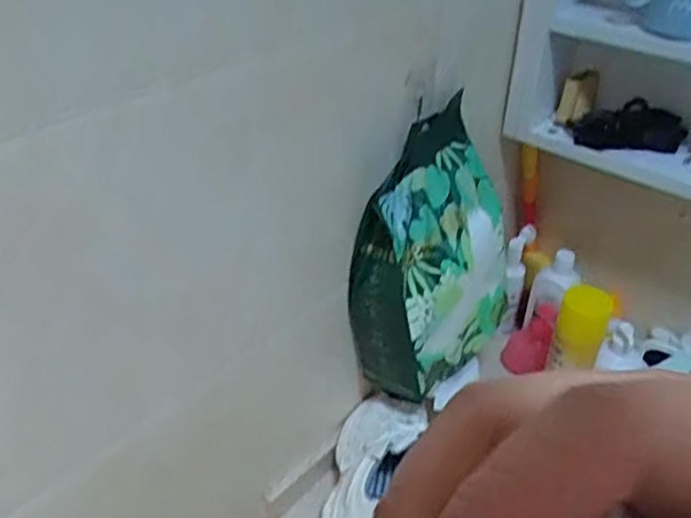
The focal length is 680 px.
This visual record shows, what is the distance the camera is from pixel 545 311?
0.98 m

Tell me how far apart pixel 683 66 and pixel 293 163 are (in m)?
0.42

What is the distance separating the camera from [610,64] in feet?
2.44

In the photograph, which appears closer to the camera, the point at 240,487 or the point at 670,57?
the point at 670,57

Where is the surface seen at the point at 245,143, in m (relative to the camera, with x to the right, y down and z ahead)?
(-0.108, -0.124, 0.729)

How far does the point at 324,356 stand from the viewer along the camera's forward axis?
0.90 metres

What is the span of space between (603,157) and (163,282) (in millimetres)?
543

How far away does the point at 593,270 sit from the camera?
3.623 ft

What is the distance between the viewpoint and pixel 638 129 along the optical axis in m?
0.81

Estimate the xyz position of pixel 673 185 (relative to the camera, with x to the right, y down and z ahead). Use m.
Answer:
(0.373, -0.083, 0.768)

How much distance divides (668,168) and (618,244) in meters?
0.24

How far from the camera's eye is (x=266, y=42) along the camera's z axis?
24.56 inches

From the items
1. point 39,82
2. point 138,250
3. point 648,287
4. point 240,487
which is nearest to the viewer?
point 39,82

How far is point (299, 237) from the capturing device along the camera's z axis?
808mm

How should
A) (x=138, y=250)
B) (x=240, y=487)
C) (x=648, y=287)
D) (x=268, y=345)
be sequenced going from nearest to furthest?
1. (x=138, y=250)
2. (x=268, y=345)
3. (x=240, y=487)
4. (x=648, y=287)

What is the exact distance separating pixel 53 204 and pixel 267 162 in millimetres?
240

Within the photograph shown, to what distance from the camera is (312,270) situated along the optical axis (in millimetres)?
834

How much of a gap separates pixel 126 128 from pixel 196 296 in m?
0.22

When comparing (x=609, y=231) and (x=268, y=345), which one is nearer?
(x=268, y=345)

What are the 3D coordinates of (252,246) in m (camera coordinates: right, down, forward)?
(-0.112, -0.015, 0.817)

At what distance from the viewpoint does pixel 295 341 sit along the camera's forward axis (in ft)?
2.89

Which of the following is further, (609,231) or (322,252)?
(609,231)

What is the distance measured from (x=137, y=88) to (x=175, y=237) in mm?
187
